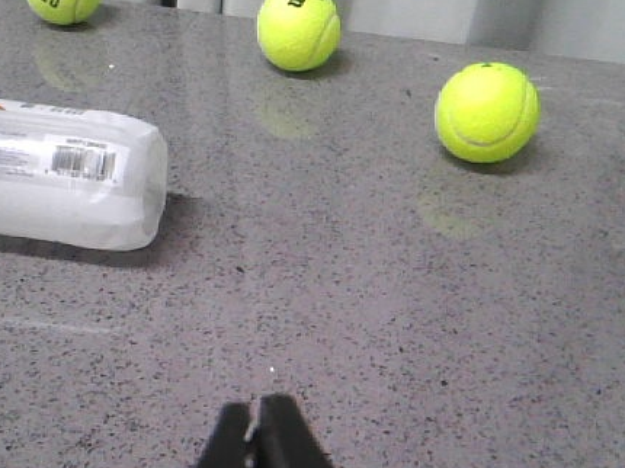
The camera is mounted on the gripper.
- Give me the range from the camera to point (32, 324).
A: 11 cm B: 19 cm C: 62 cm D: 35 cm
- D
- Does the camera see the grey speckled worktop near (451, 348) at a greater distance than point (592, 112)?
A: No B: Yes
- A
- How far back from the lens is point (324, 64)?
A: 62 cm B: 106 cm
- A
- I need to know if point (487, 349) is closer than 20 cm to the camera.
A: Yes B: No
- B
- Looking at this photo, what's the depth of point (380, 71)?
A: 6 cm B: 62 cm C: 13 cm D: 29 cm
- B
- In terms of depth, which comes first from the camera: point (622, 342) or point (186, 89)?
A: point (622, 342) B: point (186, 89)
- A
